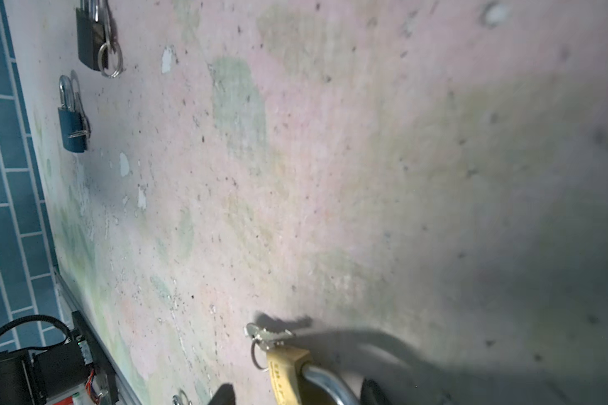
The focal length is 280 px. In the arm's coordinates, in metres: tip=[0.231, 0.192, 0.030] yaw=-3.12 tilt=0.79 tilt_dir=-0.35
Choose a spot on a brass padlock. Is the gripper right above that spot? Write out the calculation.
Brass padlock: pixel (294, 403)
Going straight down, the gripper lands at: (302, 388)
Gap right in the image ≈ -0.004 m
Gap up in the image ≈ -0.008 m
Image right, in the arm's axes = (cos(yaw), sin(yaw)) = (cos(-3.12), sin(-3.12)) = (-1.000, -0.022)
Image up, in the arm's axes = (-sin(yaw), cos(yaw)) = (0.022, -1.000)
Move = gap right × image right + gap up × image up = -0.004 × (-1.000, -0.022) + (-0.008) × (0.022, -1.000) = (0.004, 0.008) m
Goal = tip + move = (0.231, 0.192) + (0.004, 0.008) = (0.235, 0.200) m
Length of the move = √(0.004² + 0.008²) = 0.009 m
Lined up (within 0.02 m)? 0.009 < 0.02, so yes
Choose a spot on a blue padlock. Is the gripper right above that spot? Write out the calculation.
Blue padlock: pixel (74, 127)
Going straight down, the gripper lands at: (302, 388)
Gap right in the image ≈ -0.282 m
Gap up in the image ≈ 0.110 m
Image right, in the arm's axes = (cos(yaw), sin(yaw)) = (cos(-3.12), sin(-3.12)) = (-1.000, -0.022)
Image up, in the arm's axes = (-sin(yaw), cos(yaw)) = (0.022, -1.000)
Move = gap right × image right + gap up × image up = -0.282 × (-1.000, -0.022) + 0.110 × (0.022, -1.000) = (0.284, -0.104) m
Goal = tip + move = (0.231, 0.192) + (0.284, -0.104) = (0.515, 0.088) m
Length of the move = √(0.284² + (-0.104)²) = 0.302 m
Lined up (within 0.02 m)? 0.302 ≥ 0.02, so no
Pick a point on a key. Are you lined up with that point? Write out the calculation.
Key: pixel (271, 334)
Going straight down, the gripper lands at: (302, 388)
Gap right in the image ≈ -0.027 m
Gap up in the image ≈ 0.005 m
Image right, in the arm's axes = (cos(yaw), sin(yaw)) = (cos(-3.12), sin(-3.12)) = (-1.000, -0.022)
Image up, in the arm's axes = (-sin(yaw), cos(yaw)) = (0.022, -1.000)
Move = gap right × image right + gap up × image up = -0.027 × (-1.000, -0.022) + 0.005 × (0.022, -1.000) = (0.027, -0.004) m
Goal = tip + move = (0.231, 0.192) + (0.027, -0.004) = (0.258, 0.188) m
Length of the move = √(0.027² + (-0.004)²) = 0.027 m
Lined up (within 0.02 m)? 0.027 ≥ 0.02, so no
